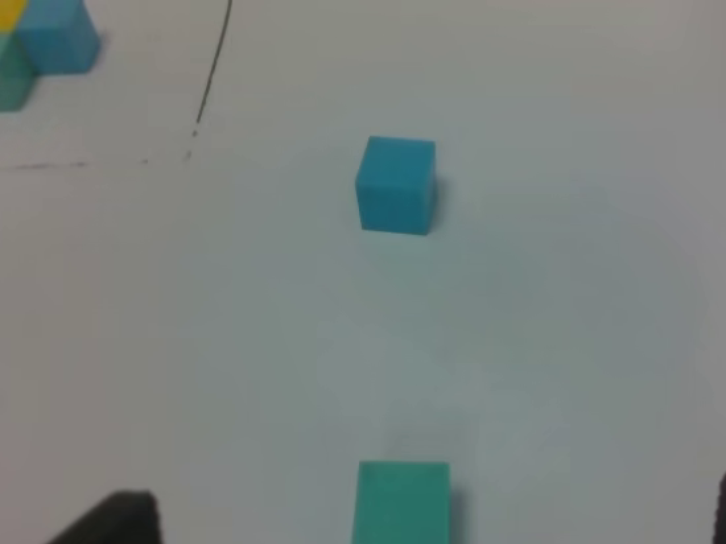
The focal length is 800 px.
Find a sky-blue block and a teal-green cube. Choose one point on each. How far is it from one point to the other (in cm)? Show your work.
Sky-blue block: at (56, 33), depth ≈ 51.7 cm
Teal-green cube: at (403, 511), depth ≈ 31.6 cm
Gap in the image plane ≈ 33.9 cm
Depth gap = 51.7 − 31.6 = 20.1 cm
Straight-line distance = √(gap in the image plane² + depth gap²) = √(33.9² + 20.1²) = 39.4 cm
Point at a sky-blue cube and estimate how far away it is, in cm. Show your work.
Location: (396, 177)
Edges: (392, 231), (399, 139)
Size in the image = √((399 − 392)² + (231 − 139)²) = 92 px
True size ≈ 5.1 cm
Depth = focal length × true size ÷ size in the image = 800 × 5.1 ÷ 92 = 44.3 cm
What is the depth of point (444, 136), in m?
0.51
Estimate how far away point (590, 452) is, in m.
0.37
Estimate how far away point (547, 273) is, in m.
0.44
